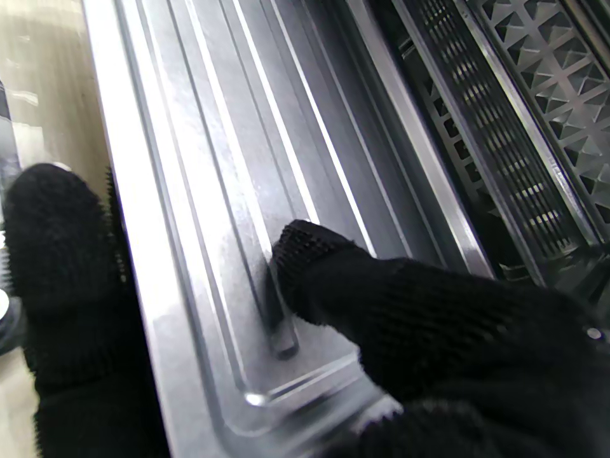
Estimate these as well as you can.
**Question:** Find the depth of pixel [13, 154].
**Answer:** 133 millimeters.

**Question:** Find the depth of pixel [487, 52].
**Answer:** 237 millimeters.

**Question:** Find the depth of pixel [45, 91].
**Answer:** 149 millimeters.

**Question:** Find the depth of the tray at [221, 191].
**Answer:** 124 millimeters.

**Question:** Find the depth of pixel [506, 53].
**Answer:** 239 millimeters.

